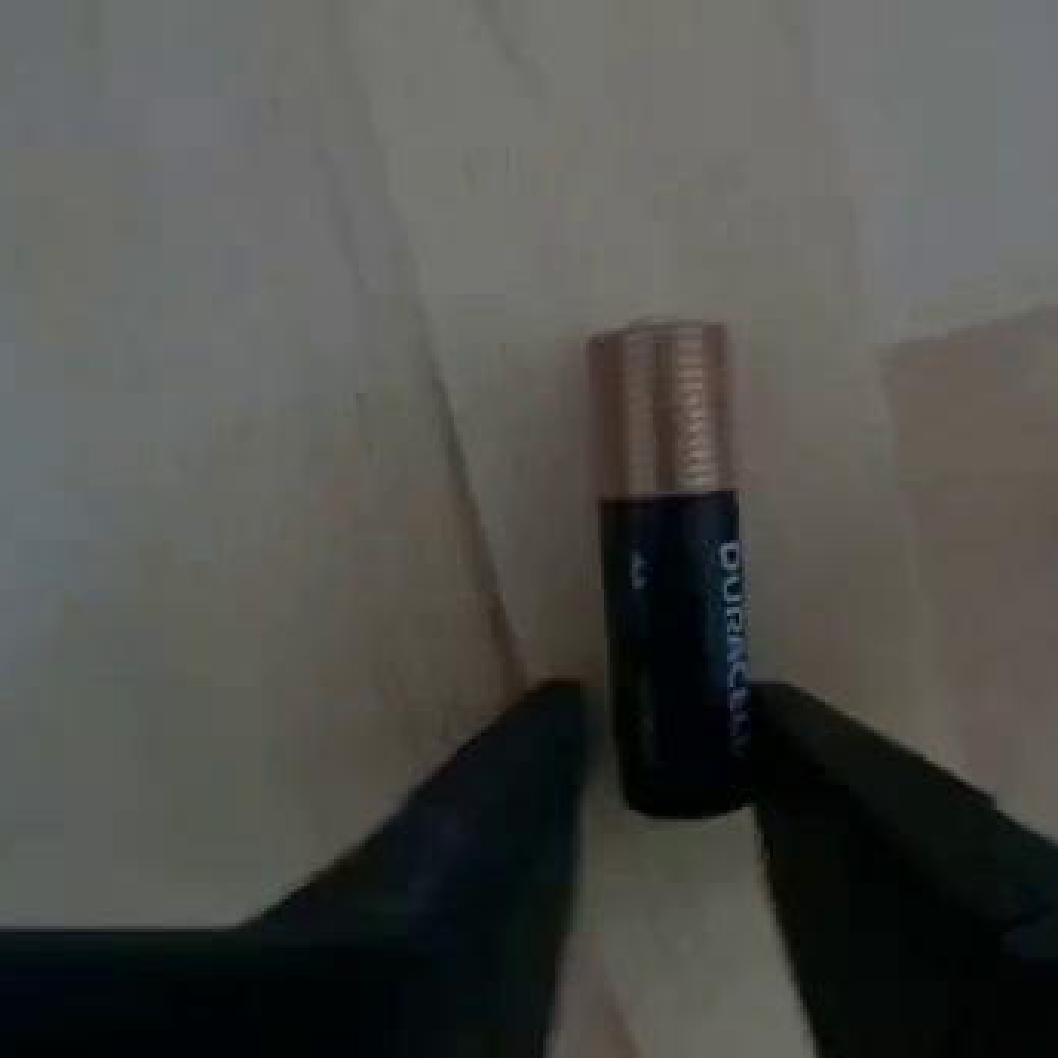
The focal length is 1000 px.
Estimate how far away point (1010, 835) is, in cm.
7.0
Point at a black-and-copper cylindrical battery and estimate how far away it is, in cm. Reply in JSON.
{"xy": [660, 363], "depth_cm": 8.8}
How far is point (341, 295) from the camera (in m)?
0.096
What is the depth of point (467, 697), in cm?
10.1
